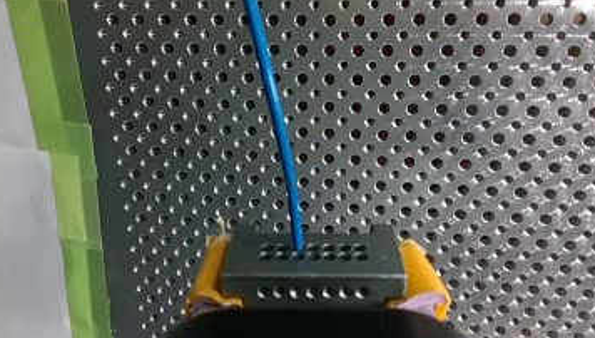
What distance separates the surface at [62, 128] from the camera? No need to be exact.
Seen from the camera, the surface at [62, 128] lies at a depth of 0.42 meters.
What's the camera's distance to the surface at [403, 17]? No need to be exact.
The surface at [403, 17] has a depth from the camera of 0.34 meters.
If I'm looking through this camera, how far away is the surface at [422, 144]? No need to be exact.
The distance between the lens and the surface at [422, 144] is 0.37 meters.
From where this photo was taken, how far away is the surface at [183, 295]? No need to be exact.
Measured from the camera, the surface at [183, 295] is 0.45 meters away.
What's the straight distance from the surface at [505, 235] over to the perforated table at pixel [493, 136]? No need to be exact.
As the crow flies, the surface at [505, 235] to the perforated table at pixel [493, 136] is 0.08 meters.
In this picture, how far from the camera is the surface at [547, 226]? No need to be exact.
The picture puts the surface at [547, 226] at a depth of 0.37 meters.
